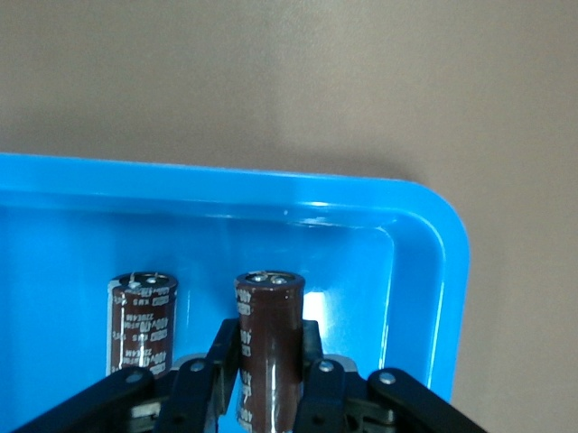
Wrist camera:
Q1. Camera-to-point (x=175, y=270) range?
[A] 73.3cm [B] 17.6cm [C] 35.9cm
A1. [B]

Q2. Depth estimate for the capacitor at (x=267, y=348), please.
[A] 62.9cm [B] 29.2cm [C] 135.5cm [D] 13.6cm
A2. [D]

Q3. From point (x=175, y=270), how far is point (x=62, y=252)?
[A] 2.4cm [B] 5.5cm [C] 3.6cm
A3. [B]

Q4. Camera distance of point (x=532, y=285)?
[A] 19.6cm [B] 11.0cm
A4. [A]

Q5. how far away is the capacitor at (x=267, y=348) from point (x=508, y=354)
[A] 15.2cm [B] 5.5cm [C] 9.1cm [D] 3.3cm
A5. [A]

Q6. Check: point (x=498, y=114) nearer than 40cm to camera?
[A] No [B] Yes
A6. [B]

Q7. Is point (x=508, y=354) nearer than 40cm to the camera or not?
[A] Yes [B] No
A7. [A]

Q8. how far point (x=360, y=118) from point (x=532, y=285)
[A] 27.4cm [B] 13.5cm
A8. [B]

